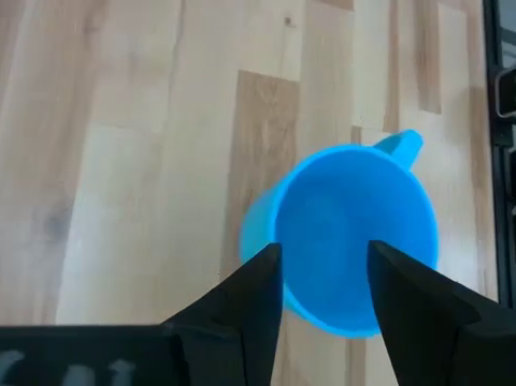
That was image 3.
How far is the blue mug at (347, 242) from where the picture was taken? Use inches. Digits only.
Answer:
8.0
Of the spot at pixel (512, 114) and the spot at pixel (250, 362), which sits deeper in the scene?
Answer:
spot at pixel (512, 114)
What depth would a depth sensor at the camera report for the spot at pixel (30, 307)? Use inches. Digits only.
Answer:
7.7
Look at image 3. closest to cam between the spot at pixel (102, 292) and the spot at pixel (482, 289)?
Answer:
spot at pixel (102, 292)
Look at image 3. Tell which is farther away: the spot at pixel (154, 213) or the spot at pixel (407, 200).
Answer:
spot at pixel (154, 213)
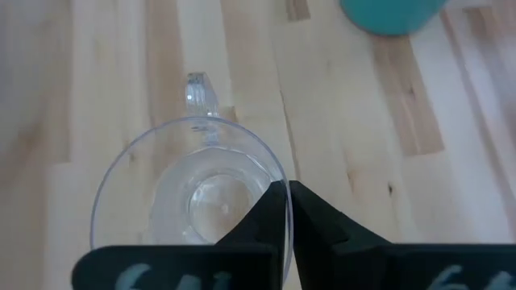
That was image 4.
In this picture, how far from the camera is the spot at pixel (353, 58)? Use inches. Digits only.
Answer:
9.7
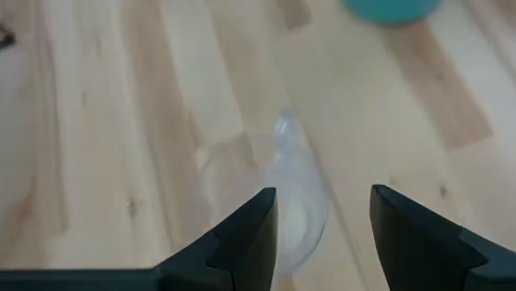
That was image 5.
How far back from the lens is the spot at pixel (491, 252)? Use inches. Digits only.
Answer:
2.4
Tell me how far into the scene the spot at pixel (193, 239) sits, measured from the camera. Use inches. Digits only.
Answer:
10.1
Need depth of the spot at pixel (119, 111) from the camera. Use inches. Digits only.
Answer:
12.2
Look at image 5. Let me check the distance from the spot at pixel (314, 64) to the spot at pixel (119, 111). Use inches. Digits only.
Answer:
6.8
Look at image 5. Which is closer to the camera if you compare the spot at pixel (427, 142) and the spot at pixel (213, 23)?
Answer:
spot at pixel (427, 142)
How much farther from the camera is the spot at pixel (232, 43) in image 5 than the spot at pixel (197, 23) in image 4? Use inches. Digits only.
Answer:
2.0
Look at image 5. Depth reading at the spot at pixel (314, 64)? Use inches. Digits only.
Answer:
11.3
